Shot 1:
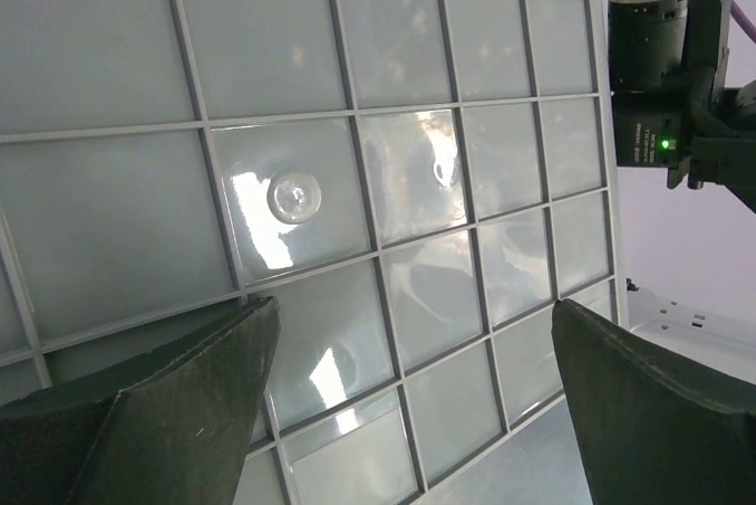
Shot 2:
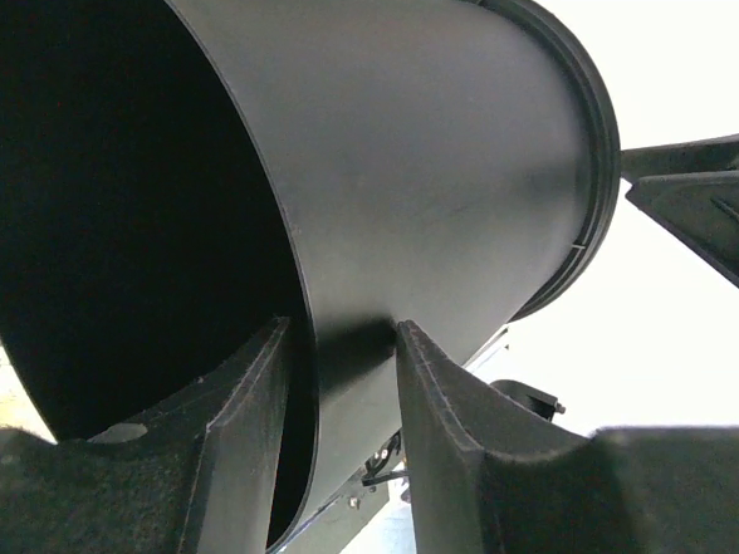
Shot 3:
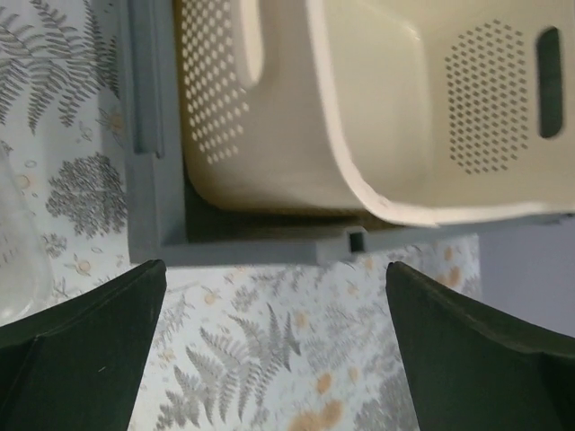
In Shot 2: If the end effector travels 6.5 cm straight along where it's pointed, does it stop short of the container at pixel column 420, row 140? no
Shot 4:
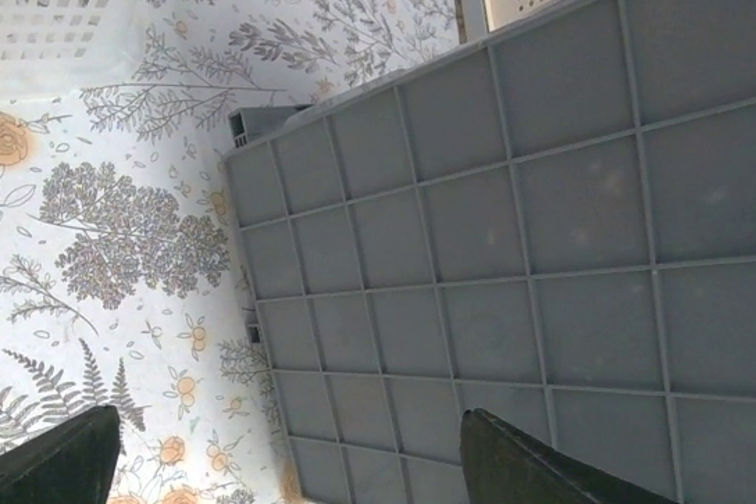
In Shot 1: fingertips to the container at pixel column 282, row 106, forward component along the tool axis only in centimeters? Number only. 6.3
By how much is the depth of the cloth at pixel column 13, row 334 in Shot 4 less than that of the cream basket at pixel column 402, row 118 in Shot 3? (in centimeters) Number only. 15.7
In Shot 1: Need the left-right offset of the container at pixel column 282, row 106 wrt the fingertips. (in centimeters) 4.7 to the left
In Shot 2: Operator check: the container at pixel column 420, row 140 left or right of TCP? right
